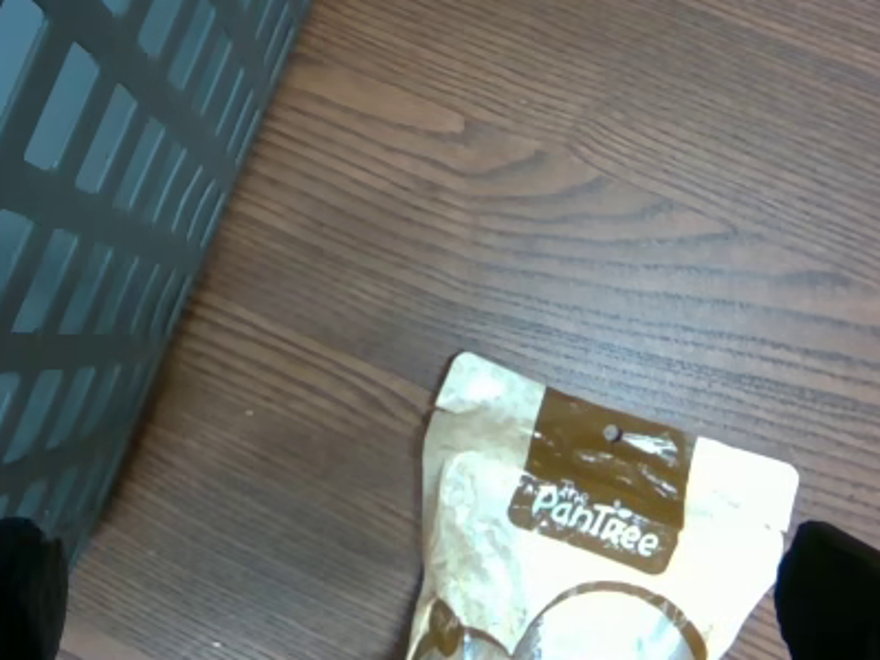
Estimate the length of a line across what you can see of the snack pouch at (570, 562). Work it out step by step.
Real size: about 14.5 cm
Endpoints: (423, 526), (752, 608)
Size in the image = sqrt((752 - 423)^2 + (608 - 526)^2) = 339 px
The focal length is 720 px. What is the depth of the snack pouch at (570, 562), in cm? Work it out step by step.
Depth = focal length * real size / size in the image = 720 * 14.5 / 339 = 30.8 cm
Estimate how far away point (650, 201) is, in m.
0.329
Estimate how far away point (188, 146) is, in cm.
23.1
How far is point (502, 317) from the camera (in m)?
0.328
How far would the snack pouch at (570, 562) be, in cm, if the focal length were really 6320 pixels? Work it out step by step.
Depth = focal length * real size / size in the image = 6320 * 14.5 / 339 = 270.3 cm
